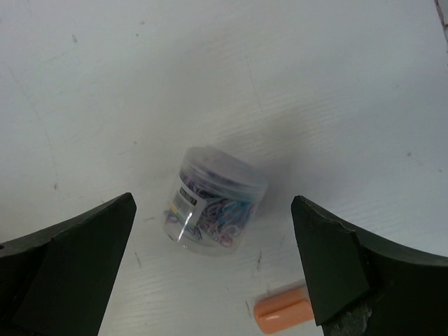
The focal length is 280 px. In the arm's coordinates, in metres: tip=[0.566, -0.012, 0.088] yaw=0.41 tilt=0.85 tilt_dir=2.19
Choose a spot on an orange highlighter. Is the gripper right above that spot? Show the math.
Orange highlighter: pixel (283, 311)
Where the gripper would land: (218, 199)
Gap right in the image ~ 0.039 m
Gap up in the image ~ -0.090 m
Image right, in the arm's axes = (cos(yaw), sin(yaw)) = (cos(0.41), sin(0.41)) = (0.917, 0.399)
Image up, in the arm's axes = (-sin(yaw), cos(yaw)) = (-0.399, 0.917)
Move = gap right * image right + gap up * image up = 0.039 * (0.917, 0.399) + (-0.090) * (-0.399, 0.917) = (0.072, -0.067) m
New position = tip + move = (0.566, -0.012) + (0.072, -0.067) = (0.638, -0.079) m
Distance to move = sqrt(0.072**2 + (-0.067)**2) = 0.098 m
Lined up (within 0.02 m)? 0.098 >= 0.02, so no
